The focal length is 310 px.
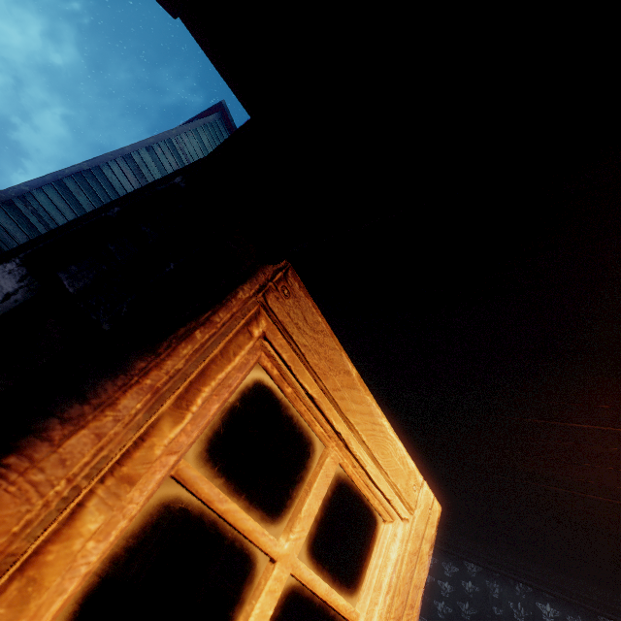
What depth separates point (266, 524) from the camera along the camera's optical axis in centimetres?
450

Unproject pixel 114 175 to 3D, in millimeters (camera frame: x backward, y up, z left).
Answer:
(-7262, 3166, 4595)

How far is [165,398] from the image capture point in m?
0.62

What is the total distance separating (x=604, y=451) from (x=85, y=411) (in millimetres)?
4278

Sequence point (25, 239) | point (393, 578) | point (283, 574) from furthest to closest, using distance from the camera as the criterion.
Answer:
point (25, 239) > point (393, 578) > point (283, 574)

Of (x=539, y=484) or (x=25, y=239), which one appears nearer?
(x=539, y=484)

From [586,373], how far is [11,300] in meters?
3.53

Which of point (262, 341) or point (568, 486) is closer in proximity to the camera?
point (262, 341)

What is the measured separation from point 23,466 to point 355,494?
6.70 meters

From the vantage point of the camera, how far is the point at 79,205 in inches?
265

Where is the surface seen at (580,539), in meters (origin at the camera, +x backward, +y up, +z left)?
(-4.18, -3.07, -3.63)

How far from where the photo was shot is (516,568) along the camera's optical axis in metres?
5.72

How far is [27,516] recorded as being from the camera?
0.45 metres

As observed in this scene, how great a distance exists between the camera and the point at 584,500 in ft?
11.9

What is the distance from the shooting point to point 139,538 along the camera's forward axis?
3340mm

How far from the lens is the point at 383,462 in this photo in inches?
45.0

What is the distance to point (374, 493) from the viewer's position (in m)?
1.10

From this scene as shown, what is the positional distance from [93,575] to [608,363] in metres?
4.90

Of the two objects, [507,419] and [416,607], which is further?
[507,419]

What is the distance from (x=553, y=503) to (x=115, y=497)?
209 inches

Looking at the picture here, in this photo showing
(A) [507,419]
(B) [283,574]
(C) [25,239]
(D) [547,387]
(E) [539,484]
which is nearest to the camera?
(B) [283,574]

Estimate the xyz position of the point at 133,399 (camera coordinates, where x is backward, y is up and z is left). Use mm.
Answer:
(-563, -161, 321)

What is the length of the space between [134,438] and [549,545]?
6.58 m
